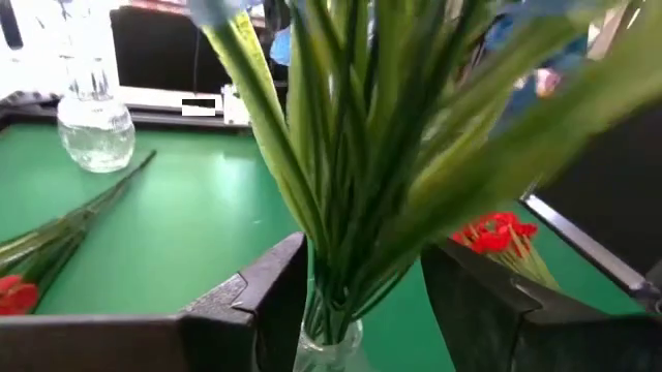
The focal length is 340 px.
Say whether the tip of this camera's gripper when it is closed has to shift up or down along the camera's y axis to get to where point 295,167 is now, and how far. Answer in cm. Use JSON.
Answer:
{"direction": "up", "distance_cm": 2.5}

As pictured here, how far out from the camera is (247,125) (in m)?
0.56

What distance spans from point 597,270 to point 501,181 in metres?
0.45

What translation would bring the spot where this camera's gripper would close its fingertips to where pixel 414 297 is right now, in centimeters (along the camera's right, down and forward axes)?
(6.7, 8.5, 21.3)

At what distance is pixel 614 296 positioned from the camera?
37.4cm

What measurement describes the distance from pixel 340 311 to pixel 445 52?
76mm

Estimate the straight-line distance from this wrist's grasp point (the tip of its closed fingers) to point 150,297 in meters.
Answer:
0.24

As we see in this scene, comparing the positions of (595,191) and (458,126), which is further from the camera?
(595,191)

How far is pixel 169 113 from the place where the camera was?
556 millimetres

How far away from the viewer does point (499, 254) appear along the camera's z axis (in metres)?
0.37

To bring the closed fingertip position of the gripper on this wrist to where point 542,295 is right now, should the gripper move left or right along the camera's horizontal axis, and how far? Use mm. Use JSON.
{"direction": "right", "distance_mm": 30}

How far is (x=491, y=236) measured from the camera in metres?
0.39

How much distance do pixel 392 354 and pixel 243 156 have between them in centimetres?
35.1

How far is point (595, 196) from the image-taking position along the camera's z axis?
207.2cm

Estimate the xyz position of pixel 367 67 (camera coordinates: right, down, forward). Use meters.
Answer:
(0.007, -0.027, 0.075)

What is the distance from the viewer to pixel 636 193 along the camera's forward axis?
1.85 m

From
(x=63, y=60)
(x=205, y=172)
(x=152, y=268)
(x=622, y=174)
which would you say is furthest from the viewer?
(x=622, y=174)

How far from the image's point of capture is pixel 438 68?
0.243 ft

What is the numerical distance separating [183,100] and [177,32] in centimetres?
112.8

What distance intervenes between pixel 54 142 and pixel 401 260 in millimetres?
530

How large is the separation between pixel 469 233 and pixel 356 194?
35.8cm

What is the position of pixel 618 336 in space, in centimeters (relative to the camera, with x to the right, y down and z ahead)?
(3.4, 1.8, 4.0)

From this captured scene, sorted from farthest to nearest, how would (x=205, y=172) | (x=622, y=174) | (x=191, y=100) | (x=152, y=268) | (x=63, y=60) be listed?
(x=622, y=174), (x=191, y=100), (x=205, y=172), (x=63, y=60), (x=152, y=268)

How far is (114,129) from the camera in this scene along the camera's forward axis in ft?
1.27

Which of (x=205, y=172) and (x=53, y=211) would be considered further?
(x=205, y=172)

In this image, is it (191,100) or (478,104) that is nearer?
(478,104)

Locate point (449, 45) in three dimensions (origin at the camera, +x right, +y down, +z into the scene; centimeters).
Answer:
(2.5, -3.1, 7.2)
